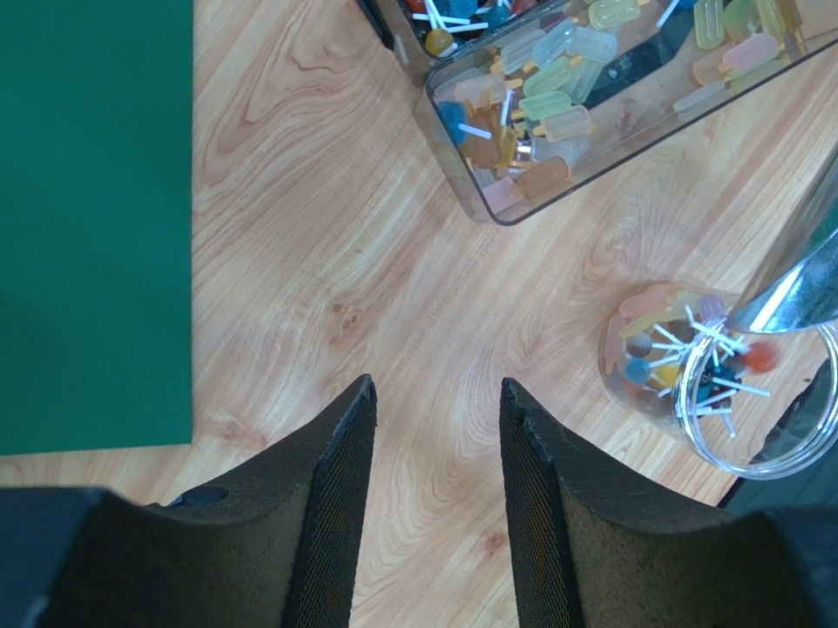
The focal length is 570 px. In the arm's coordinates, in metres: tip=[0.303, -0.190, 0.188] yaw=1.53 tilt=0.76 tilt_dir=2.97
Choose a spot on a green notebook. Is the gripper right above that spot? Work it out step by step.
Green notebook: pixel (34, 90)
Spot straight below the gripper: (402, 314)
Error right in the image ≈ -0.181 m
Error up in the image ≈ 0.114 m
Image right, in the arm's axes = (cos(yaw), sin(yaw)) = (cos(1.53), sin(1.53)) = (0.041, 0.999)
Image up, in the arm's axes = (-sin(yaw), cos(yaw)) = (-0.999, 0.041)
Move = error right × image right + error up × image up = -0.181 × (0.041, 0.999) + 0.114 × (-0.999, 0.041) = (-0.121, -0.176) m
Target = tip + move = (0.303, -0.190) + (-0.121, -0.176) = (0.182, -0.366) m
Length of the move = √((-0.121)² + (-0.176)²) = 0.214 m
Lined up (within 0.02 m)? 0.214 ≥ 0.02, so no
